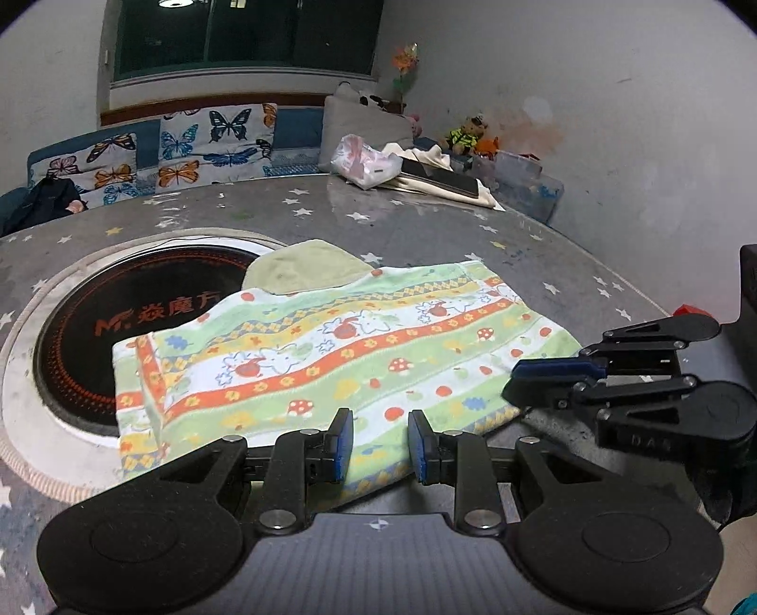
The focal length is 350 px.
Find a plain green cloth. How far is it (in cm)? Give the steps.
Pixel: (307, 268)
Endpoints: (245, 275), (358, 257)
Apparent size = sqrt((358 - 245)**2 + (275 - 257)**2) = 114 px
Physical size ~ 10.0 cm
Depth = focal length * physical size / apparent size = 350 * 10.0 / 114 = 30.7 cm
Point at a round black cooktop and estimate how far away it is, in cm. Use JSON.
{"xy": [137, 321], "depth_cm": 23.1}
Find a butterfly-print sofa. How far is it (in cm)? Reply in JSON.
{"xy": [189, 147], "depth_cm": 134.7}
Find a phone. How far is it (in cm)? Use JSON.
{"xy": [440, 179], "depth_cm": 59.6}
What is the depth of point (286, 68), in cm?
194.7
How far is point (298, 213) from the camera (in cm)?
42.6
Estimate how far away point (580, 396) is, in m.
0.160
